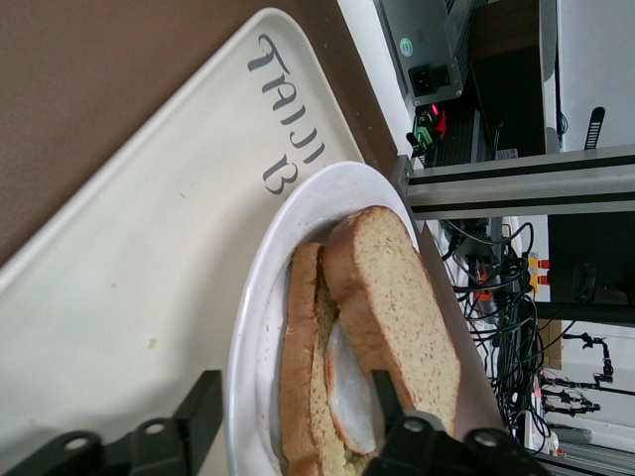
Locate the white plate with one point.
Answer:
(290,226)

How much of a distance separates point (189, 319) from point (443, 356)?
0.162 m

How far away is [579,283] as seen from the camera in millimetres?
868

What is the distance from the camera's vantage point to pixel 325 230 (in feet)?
0.742

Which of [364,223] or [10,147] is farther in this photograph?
[364,223]

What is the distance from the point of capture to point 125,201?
0.468ft

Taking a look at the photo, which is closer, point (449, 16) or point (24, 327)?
point (24, 327)

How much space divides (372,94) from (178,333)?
267 mm

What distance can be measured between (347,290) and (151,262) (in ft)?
0.295

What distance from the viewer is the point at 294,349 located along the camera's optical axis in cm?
20.0

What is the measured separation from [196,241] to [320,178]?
67 millimetres

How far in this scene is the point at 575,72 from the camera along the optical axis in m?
1.775

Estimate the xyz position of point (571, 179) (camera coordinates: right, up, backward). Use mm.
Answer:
(198, 49, -301)

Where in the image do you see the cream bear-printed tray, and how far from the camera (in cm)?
[150, 219], 15.1 cm

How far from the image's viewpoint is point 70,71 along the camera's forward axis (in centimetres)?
13.0

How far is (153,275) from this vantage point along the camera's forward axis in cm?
15.2

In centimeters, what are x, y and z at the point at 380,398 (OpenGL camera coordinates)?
(2.1, -5.4, -13.2)

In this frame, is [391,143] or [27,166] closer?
[27,166]

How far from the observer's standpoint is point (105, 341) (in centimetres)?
13.5
